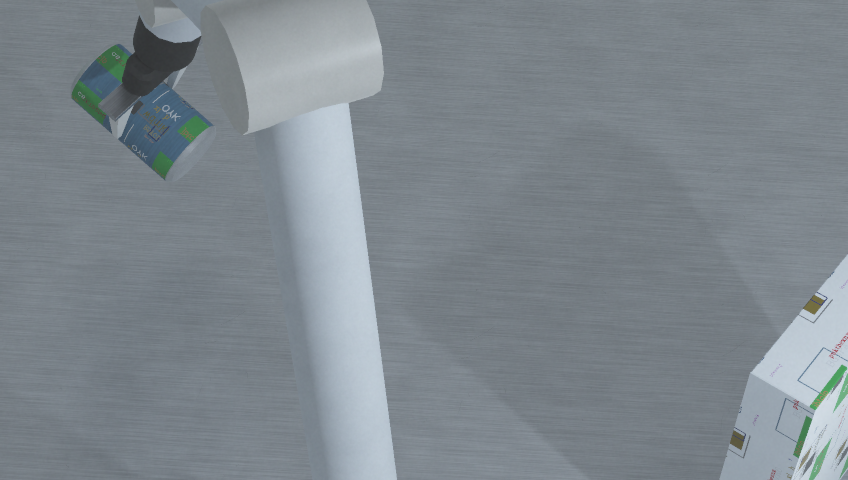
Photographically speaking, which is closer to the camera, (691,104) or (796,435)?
(796,435)

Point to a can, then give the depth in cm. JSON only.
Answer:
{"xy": [150, 119], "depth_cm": 142.4}

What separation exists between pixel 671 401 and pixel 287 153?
2.035 feet

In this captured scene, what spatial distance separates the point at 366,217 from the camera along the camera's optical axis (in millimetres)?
1607

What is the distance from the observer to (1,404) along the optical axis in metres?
1.442

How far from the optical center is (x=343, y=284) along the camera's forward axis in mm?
1019

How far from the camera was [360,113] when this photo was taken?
67.19 inches

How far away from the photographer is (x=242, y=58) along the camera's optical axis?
90.6 centimetres

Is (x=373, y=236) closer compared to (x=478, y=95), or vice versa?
(x=373, y=236)

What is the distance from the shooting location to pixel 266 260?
156.5 cm

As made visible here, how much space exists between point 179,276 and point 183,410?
0.159 m

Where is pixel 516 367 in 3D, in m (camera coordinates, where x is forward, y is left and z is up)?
(1.486, -0.085, -0.117)

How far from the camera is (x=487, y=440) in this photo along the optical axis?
56.30 inches

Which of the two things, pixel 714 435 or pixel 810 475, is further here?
pixel 714 435

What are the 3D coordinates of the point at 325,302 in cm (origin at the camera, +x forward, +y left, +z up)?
(102.2, 6.2, -3.9)

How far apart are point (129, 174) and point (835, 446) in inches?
29.61

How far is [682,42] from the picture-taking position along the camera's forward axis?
1.797 meters

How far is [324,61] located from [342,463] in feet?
1.013
